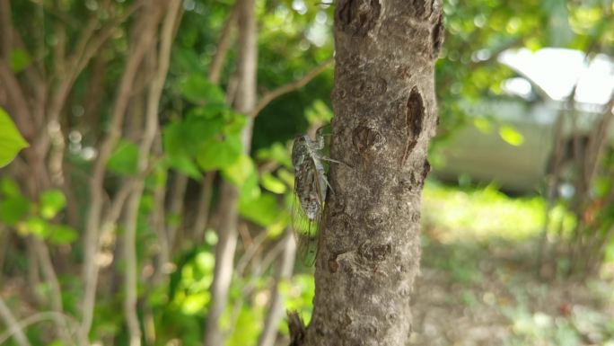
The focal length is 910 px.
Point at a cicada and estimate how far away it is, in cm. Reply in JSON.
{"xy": [308, 192], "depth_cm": 35.3}
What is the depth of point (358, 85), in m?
0.314
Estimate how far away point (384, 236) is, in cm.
31.3
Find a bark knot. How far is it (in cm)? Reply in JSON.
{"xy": [413, 122], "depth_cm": 31.4}
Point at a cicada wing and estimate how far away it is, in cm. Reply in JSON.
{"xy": [305, 233], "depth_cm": 38.0}
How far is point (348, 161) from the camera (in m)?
0.317
